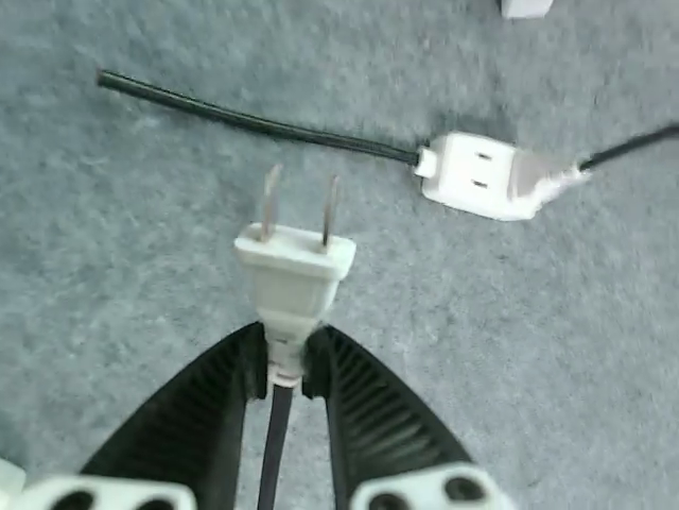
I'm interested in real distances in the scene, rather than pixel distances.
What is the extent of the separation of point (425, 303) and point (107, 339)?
0.144 metres

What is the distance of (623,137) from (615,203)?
0.038 meters

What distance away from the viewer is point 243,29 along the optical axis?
8.39 inches

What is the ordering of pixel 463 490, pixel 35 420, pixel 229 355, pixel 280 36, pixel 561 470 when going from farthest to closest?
1. pixel 561 470
2. pixel 280 36
3. pixel 35 420
4. pixel 229 355
5. pixel 463 490

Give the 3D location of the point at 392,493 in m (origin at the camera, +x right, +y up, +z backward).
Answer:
(0.010, -0.039, -0.078)

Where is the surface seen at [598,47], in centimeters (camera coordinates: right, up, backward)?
(14.9, 11.4, -27.0)

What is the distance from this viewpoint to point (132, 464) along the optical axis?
8.0cm

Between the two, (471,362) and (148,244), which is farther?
(471,362)

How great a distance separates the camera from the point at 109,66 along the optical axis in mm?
192

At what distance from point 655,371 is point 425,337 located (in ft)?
0.522

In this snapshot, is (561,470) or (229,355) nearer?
(229,355)

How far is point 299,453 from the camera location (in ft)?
0.702

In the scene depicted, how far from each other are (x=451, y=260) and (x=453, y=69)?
0.097 meters

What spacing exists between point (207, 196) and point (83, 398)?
93mm

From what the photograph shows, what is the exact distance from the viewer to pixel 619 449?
280mm

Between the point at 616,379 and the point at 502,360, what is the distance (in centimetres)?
8.1

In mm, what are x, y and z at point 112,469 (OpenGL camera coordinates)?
(-36, -36, -79)

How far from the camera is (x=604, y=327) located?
276mm

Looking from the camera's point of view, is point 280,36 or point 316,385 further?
point 280,36

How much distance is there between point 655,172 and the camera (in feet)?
0.953

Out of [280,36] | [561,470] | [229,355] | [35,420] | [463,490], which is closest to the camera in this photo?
[463,490]

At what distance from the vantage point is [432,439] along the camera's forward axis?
8.9cm

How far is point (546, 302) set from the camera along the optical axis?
26.8cm
